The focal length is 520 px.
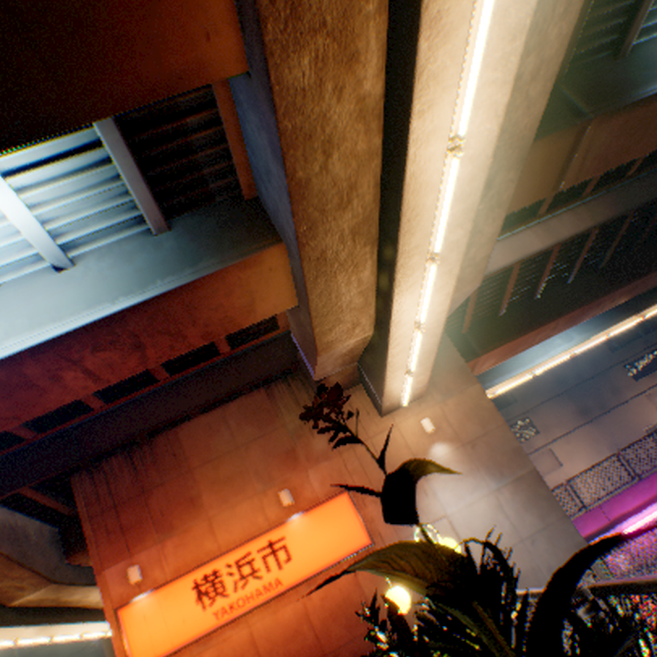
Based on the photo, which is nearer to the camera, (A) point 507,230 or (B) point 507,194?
(B) point 507,194

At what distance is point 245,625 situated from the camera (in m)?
13.2

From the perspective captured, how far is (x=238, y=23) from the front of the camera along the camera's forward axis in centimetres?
604

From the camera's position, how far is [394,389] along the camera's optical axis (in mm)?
14044

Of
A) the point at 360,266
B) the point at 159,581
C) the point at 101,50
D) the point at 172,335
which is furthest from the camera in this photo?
the point at 159,581

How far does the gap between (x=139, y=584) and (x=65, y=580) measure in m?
4.79

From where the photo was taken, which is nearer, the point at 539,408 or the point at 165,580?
the point at 165,580

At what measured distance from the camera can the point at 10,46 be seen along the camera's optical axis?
5.30 metres

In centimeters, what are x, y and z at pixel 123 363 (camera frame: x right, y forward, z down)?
(-391, 1020, 70)

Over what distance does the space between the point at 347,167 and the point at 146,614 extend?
12.4m

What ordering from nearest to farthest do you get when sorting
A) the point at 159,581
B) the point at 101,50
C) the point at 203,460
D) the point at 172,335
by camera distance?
the point at 101,50
the point at 172,335
the point at 159,581
the point at 203,460

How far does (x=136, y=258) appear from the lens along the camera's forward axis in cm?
946

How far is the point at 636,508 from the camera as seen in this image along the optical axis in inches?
702

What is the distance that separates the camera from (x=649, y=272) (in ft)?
71.3

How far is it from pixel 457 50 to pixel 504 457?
12.0m

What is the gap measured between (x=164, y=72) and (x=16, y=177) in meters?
3.35

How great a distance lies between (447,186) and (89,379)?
24.4ft

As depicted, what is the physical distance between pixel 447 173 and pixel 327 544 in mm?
10468

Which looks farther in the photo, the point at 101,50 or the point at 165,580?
the point at 165,580

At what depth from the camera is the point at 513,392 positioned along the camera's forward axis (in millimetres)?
41875

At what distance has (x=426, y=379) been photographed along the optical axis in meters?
14.6

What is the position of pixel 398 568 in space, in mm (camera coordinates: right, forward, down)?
(288, 2027, 969)

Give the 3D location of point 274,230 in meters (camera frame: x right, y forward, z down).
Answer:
(-0.96, 9.60, -1.76)
